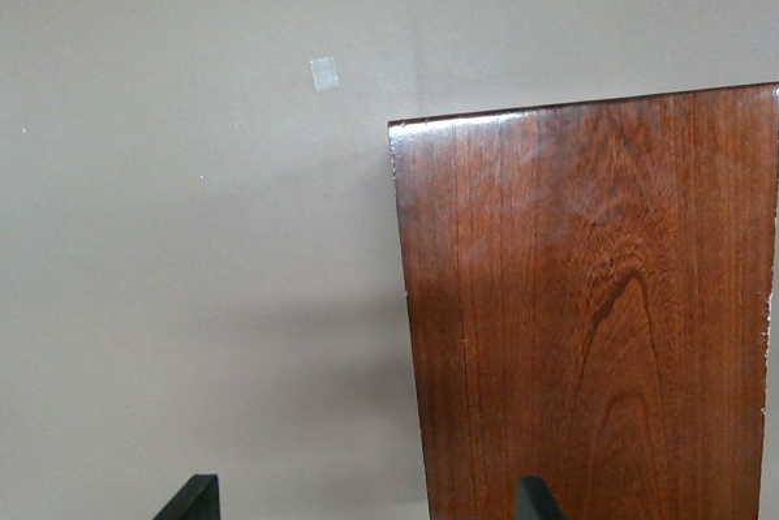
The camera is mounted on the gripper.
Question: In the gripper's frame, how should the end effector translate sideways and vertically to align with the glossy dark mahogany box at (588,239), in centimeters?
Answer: To line the gripper up with the glossy dark mahogany box at (588,239) in its own frame, it should move 13.7 centimeters to the right and 8.5 centimeters up.

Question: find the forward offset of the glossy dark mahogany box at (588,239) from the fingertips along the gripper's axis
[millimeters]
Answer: About 185 millimeters along the axis.

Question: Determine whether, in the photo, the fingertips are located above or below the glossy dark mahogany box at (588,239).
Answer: The fingertips appear below the glossy dark mahogany box at (588,239) in the photo.

